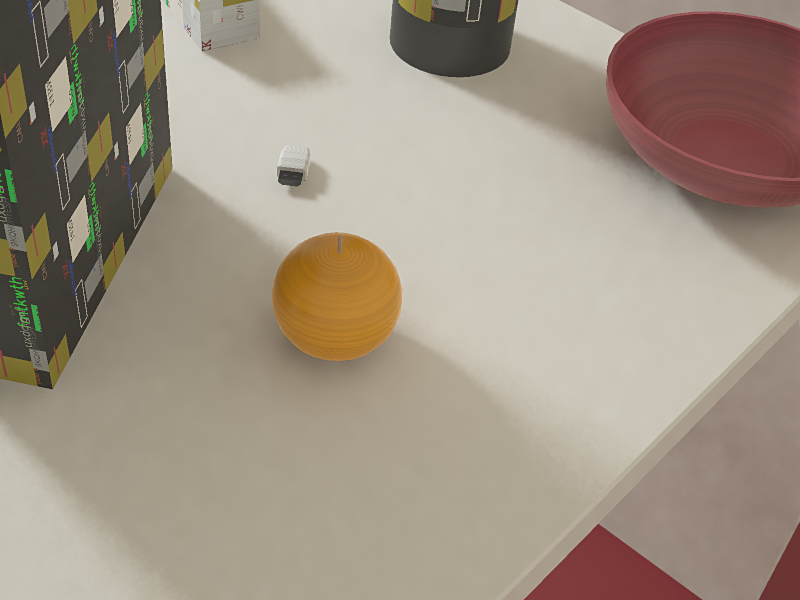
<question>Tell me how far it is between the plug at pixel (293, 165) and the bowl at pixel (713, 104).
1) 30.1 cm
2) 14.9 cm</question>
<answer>1)</answer>
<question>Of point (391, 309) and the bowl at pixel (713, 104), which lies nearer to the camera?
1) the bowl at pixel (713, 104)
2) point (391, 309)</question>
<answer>2)</answer>
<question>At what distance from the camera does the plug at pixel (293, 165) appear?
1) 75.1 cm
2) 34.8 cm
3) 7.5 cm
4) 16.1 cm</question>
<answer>1)</answer>
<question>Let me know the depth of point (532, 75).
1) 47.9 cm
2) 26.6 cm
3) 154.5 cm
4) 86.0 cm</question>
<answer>4)</answer>
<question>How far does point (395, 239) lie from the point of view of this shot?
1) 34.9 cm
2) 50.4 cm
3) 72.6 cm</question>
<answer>3)</answer>
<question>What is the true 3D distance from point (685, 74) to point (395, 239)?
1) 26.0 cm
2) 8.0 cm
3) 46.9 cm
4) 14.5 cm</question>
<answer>1)</answer>
